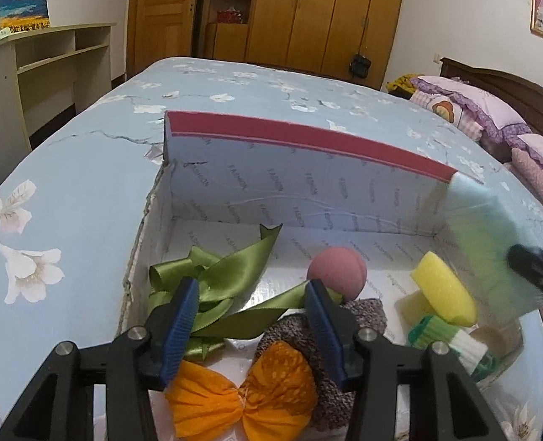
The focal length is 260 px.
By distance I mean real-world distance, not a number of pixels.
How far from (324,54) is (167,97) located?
8.176ft

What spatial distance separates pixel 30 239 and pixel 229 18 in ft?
9.780

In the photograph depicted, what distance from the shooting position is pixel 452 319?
0.421 feet

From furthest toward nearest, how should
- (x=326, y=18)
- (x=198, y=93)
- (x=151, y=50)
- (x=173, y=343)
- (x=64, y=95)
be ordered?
(x=151, y=50)
(x=326, y=18)
(x=64, y=95)
(x=198, y=93)
(x=173, y=343)

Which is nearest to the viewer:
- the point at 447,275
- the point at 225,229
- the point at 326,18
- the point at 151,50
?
the point at 447,275

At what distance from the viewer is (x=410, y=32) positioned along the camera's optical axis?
1.905 metres

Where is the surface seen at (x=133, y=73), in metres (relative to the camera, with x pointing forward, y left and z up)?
(2.454, 1.668, 1.829)

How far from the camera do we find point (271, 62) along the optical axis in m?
2.299

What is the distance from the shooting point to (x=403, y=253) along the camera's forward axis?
0.224 meters

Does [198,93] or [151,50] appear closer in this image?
[198,93]

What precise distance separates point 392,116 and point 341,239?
0.736 metres

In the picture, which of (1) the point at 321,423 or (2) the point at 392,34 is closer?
(1) the point at 321,423

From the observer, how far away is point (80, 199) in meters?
0.191

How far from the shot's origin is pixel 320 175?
0.178 m

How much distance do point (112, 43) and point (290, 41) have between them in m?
1.906

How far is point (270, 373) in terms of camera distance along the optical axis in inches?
3.85

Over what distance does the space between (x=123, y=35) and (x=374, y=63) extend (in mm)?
2952

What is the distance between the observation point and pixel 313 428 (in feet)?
0.333

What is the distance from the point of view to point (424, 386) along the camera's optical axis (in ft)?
0.187

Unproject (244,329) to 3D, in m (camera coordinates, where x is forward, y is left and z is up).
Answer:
(0.122, 0.013, -0.056)

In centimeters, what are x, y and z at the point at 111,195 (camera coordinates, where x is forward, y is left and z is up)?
(20.5, 14.8, 2.3)

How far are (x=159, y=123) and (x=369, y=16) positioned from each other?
2941 mm

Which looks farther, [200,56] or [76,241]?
[200,56]
